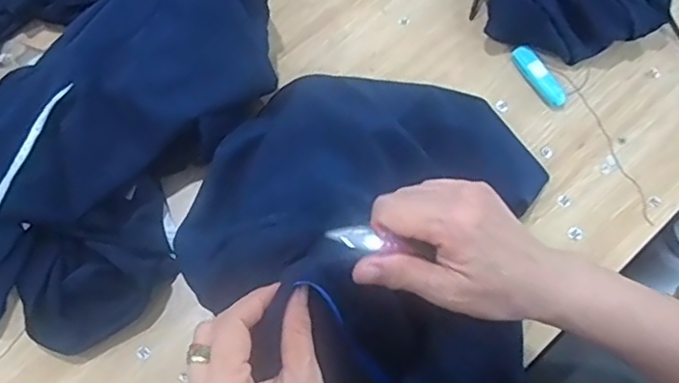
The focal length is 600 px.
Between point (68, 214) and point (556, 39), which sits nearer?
point (68, 214)

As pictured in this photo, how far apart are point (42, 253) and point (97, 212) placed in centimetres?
6.8

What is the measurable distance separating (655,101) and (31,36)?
0.616m

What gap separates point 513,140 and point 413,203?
0.248 meters

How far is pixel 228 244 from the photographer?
36.9 centimetres

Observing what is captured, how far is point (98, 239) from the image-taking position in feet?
1.631

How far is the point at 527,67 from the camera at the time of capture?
0.583 metres

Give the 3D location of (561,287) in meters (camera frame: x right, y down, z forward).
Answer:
(0.126, 0.055, 0.346)

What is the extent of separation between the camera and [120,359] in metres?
0.491

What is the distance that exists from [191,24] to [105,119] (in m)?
0.108

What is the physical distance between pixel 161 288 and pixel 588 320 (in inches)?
13.22

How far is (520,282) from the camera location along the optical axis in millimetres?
338

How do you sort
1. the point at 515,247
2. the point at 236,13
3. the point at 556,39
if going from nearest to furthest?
the point at 515,247 → the point at 236,13 → the point at 556,39

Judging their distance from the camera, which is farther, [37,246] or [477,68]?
[477,68]

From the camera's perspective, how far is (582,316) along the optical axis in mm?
346

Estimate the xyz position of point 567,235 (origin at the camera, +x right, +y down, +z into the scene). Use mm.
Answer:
(197, 39, 530)

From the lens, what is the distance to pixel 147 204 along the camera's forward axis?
51.4 centimetres

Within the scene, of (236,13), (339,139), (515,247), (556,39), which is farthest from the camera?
(556,39)

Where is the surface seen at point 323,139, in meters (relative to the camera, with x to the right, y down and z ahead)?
(-0.014, -0.040, 0.471)

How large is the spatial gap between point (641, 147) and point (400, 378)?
0.319 m

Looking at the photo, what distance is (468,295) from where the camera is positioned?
1.103 feet

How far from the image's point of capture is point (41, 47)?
0.598m
